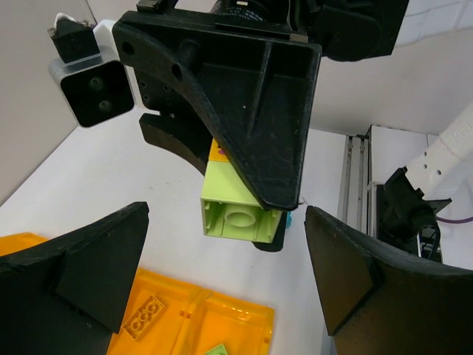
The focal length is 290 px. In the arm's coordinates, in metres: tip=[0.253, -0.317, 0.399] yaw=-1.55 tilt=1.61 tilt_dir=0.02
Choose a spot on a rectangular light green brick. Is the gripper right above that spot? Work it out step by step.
Rectangular light green brick: at (233, 214)
Going straight down, the gripper lands at: (224, 212)
Offset right in the image ~ 0.006 m
Offset up in the image ~ -0.011 m
Image right, in the arm's axes = (cos(yaw), sin(yaw)) = (cos(-1.55), sin(-1.55)) = (0.021, -1.000)
Image up, in the arm's axes = (-sin(yaw), cos(yaw)) = (1.000, 0.021)
Move = offset right * image right + offset up * image up = 0.006 * (0.021, -1.000) + (-0.011) * (1.000, 0.021) = (-0.011, -0.006) m
New position = tip + move = (0.253, -0.317) + (-0.011, -0.006) = (0.242, -0.323) m
Distance to move = sqrt((-0.011)**2 + (-0.006)**2) = 0.013 m
Lined up (within 0.02 m)? 0.013 < 0.02, so yes
